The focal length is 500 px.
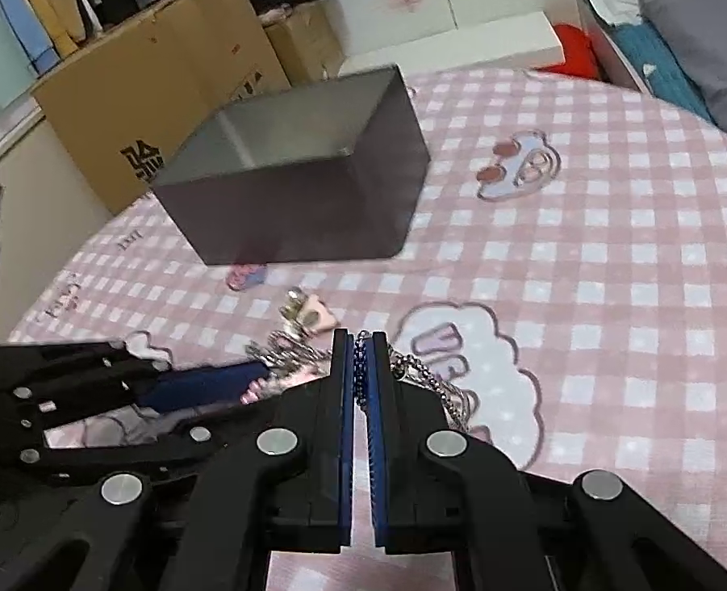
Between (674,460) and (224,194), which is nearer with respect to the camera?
(674,460)

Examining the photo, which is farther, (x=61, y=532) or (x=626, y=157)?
(x=626, y=157)

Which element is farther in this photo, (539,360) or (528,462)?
(539,360)

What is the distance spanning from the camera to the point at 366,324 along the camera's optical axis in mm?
234

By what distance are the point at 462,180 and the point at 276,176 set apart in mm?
111

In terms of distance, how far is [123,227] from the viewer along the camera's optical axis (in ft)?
1.323

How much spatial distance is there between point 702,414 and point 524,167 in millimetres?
174

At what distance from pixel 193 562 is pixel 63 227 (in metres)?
1.156

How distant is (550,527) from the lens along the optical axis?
0.070 m

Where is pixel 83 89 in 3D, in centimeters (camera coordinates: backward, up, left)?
(-82.3, 39.4, 56.5)

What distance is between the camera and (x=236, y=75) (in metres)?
0.901

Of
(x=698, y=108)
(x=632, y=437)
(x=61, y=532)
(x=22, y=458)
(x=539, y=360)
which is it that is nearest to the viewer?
(x=61, y=532)

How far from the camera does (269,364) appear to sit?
0.747ft

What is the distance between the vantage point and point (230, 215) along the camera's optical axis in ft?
0.880

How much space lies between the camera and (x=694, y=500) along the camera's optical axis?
12.6 cm

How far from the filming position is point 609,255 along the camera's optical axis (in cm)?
20.6

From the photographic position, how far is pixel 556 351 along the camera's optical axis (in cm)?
18.7

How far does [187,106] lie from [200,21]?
16.8 centimetres

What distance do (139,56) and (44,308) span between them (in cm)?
60.3

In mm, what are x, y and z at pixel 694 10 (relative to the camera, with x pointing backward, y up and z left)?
(-672, 508, -636)

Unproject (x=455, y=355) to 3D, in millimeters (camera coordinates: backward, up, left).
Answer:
(-204, -25, -38)

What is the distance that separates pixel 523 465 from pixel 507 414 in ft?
0.073

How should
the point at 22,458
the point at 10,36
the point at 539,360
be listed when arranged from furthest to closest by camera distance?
the point at 10,36
the point at 539,360
the point at 22,458
